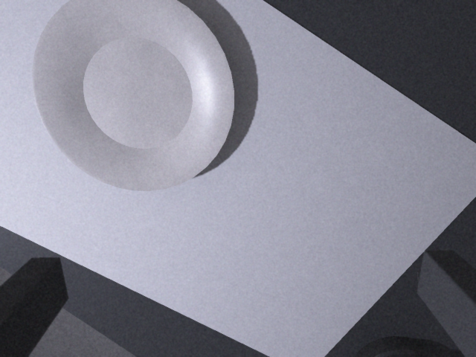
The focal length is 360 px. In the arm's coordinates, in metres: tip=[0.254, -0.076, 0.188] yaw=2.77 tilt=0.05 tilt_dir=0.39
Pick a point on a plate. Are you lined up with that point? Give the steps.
Plate: pixel (133, 91)
Going straight down, the gripper lands at: (248, 113)
Gap right in the image ~ -0.097 m
Gap up in the image ~ 0.020 m
Image right, in the arm's axes = (cos(yaw), sin(yaw)) = (cos(2.77), sin(2.77)) = (-0.932, 0.363)
Image up, in the arm's axes = (-sin(yaw), cos(yaw)) = (-0.363, -0.932)
Move = gap right * image right + gap up * image up = -0.097 * (-0.932, 0.363) + 0.020 * (-0.363, -0.932) = (0.083, -0.054) m
New position = tip + move = (0.254, -0.076) + (0.083, -0.054) = (0.337, -0.130) m
Length of the move = sqrt(0.083**2 + (-0.054)**2) = 0.099 m
Lined up (within 0.02 m)? 0.099 >= 0.02, so no
